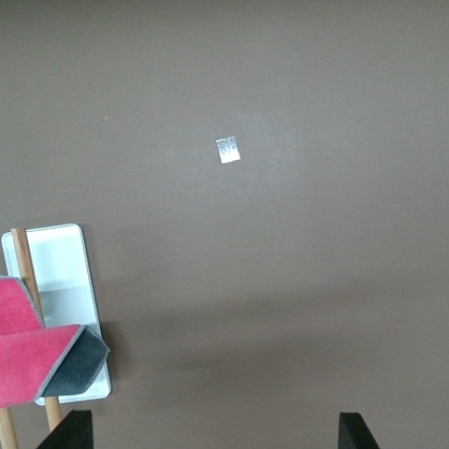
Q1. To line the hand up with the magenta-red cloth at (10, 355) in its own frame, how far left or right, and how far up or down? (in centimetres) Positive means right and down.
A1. (-23.6, 5.9)

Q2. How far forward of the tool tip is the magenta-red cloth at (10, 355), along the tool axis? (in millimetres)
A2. 266

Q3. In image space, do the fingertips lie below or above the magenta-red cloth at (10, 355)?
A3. below

